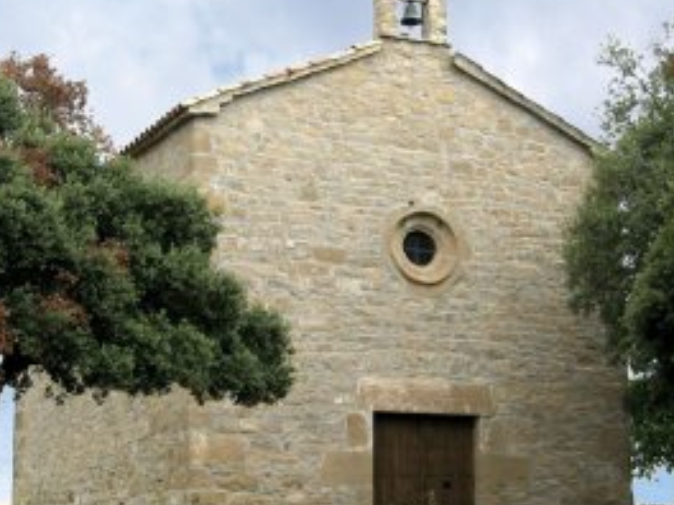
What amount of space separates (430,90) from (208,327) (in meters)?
8.73

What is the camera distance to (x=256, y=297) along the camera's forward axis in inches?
784

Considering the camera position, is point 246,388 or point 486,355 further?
point 486,355

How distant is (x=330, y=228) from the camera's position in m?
20.9

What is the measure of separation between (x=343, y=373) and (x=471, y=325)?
2600 mm

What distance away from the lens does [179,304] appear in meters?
14.6

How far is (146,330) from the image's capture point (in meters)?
13.4

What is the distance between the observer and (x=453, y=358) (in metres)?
21.5

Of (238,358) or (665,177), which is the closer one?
(238,358)

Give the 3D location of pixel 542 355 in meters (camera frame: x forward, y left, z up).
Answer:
(22.43, -3.48, -1.75)

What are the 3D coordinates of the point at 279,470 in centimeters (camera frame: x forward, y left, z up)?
(1955, 85, -323)

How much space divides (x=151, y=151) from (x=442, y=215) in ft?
16.1

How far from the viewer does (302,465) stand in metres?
19.8

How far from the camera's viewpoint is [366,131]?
21.6 meters

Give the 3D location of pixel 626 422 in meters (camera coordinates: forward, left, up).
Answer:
(23.11, -5.05, -2.96)

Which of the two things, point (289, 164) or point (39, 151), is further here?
point (289, 164)

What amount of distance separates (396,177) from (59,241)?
9.69m

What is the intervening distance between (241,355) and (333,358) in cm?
554

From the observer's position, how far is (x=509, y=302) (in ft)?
73.0

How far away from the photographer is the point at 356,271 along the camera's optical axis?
20.9m

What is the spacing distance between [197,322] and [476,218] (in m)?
8.46
